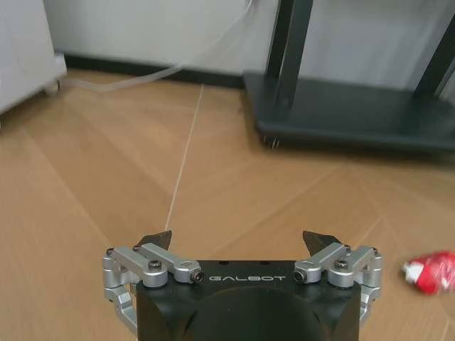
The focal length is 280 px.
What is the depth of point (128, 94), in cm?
86.9
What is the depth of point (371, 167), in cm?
70.0
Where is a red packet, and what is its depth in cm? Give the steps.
Position in the image: (432, 270)
Edge pixels: (427, 254), (434, 293)
Span in the image = √((434 - 427)² + (293 - 254)²) = 40 px
Real span ≈ 5.9 cm
Depth = focal length × real span / span in the image = 280 × 5.9 / 40 = 41.3 cm
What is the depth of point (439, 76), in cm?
87.6
